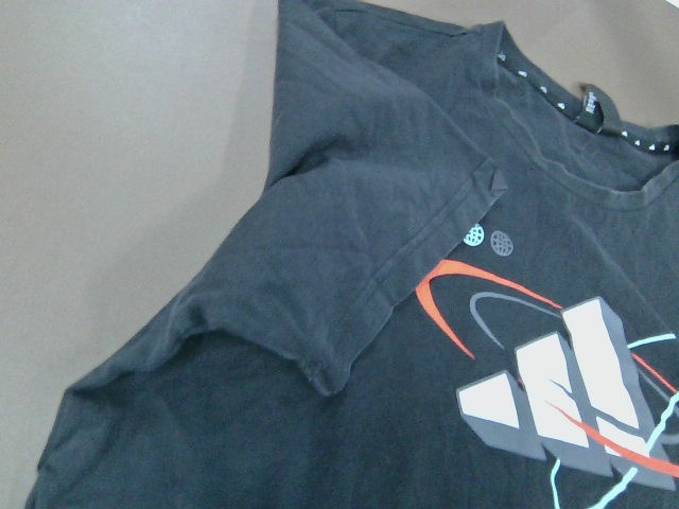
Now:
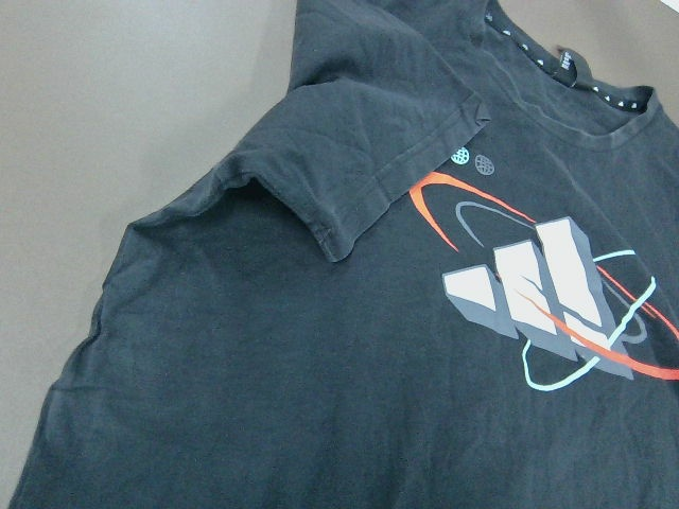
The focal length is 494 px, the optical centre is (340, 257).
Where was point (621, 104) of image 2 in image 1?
[652, 148]
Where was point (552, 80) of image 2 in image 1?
[574, 126]
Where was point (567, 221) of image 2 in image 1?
[597, 302]
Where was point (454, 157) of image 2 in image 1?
[467, 238]
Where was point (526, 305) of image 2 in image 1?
[554, 415]
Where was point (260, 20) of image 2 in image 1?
[232, 86]
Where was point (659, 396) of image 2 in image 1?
out of view
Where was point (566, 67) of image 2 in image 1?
[590, 111]
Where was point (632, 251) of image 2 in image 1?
[673, 335]
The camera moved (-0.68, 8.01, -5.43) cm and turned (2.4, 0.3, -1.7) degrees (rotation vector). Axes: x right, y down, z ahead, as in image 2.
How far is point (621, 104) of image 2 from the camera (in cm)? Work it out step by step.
In image 1: (652, 148)
Lens distortion: small
With the camera's turn undone = (652, 148) rotated by (-2.4, -0.3, 1.7) degrees = (649, 179)
Shift in y = 179 - 104 = 75 px
Pixels from centre = 179 - 257 = -78 px
Depth = (focal length * move down - pixels from centre * move ahead) / shift = (494 * 8.01 - (-78) * (-5.43)) / 75 = (3956.94 - 423.54) / 75 = 3533.4 / 75 = 47.1 cm
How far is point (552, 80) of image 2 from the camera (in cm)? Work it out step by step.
In image 1: (574, 126)
Lens distortion: small
With the camera's turn undone = (574, 126) rotated by (-2.4, -0.3, 1.7) degrees = (572, 155)
Shift in y = 155 - 80 = 75 px
Pixels from centre = 155 - 257 = -102 px
Depth = (focal length * move down - pixels from centre * move ahead) / shift = (494 * 8.01 - (-102) * (-5.43)) / 75 = (3956.94 - 553.86) / 75 = 3403.08 / 75 = 45.4 cm
